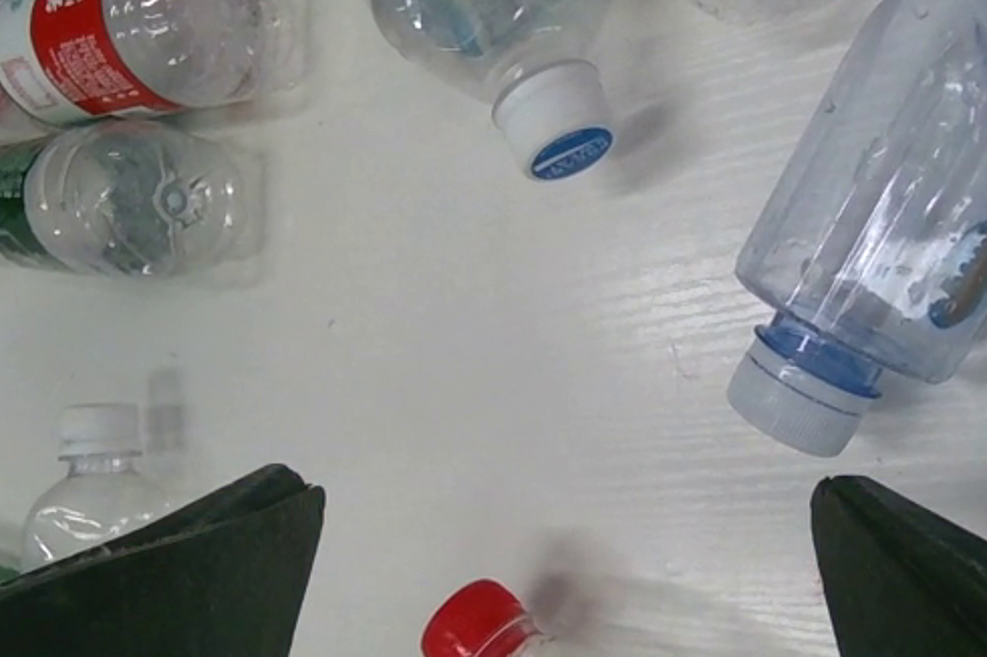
Operator: Which way, and how far, should the hand shift sideways to be centered on the red cap at [480, 629]? Measure in centimeters.
Robot: 2.6 left
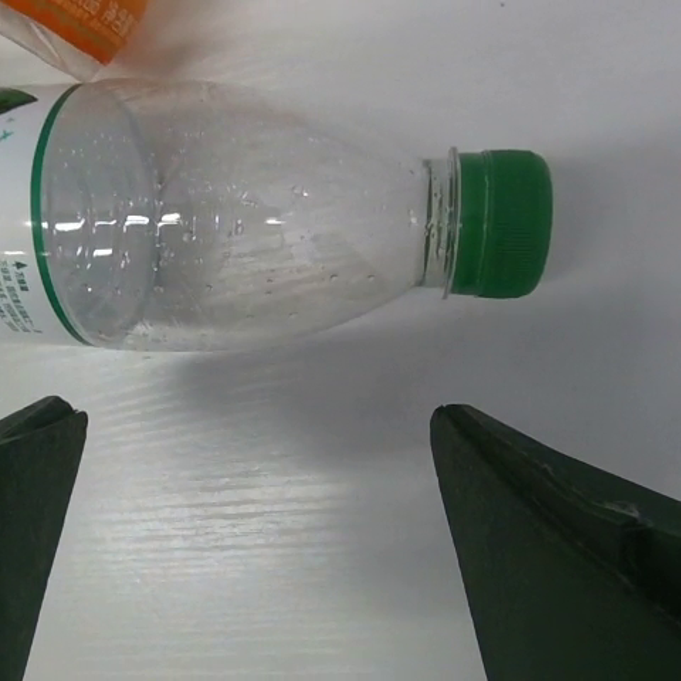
Operator: Which way, and how far, should the hand shift sideways to be centered on the bottle at [108, 213]? Measure in centimeters.
Robot: 3.0 left
